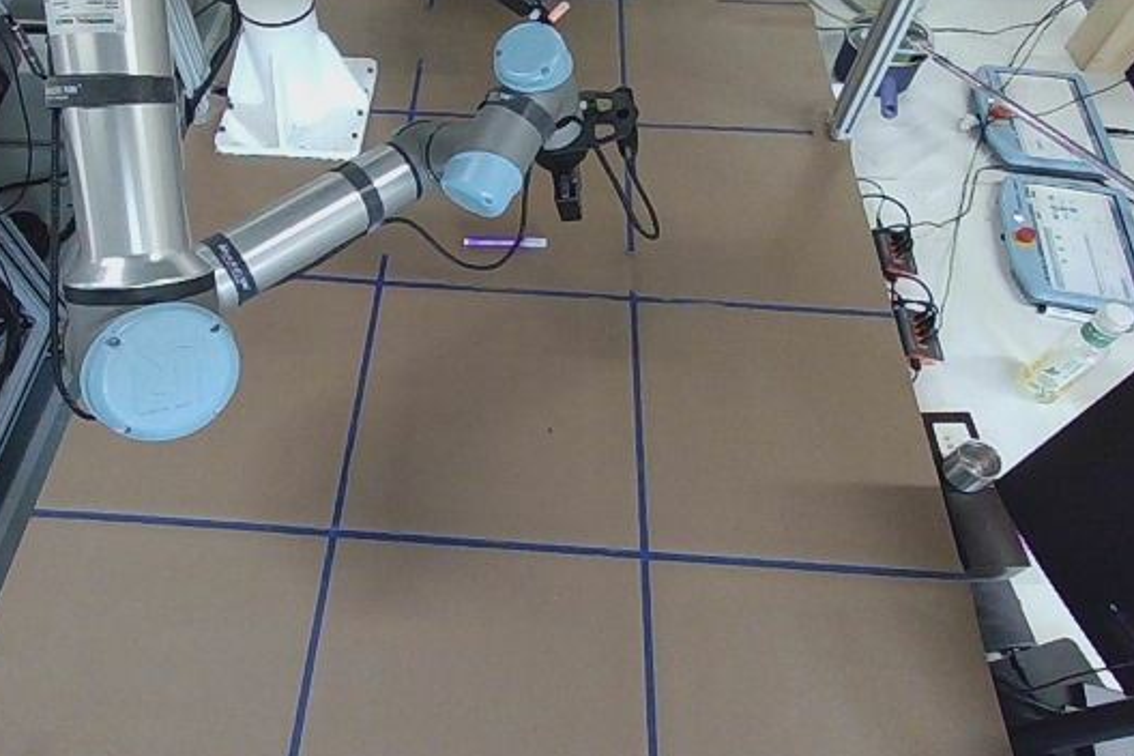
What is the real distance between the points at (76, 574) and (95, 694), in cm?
15.1
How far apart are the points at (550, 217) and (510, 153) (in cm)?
54.1
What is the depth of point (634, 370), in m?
1.166
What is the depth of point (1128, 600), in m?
0.840
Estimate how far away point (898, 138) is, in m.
1.589
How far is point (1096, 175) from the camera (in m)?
1.503
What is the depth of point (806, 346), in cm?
118.8
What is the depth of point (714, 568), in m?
0.998
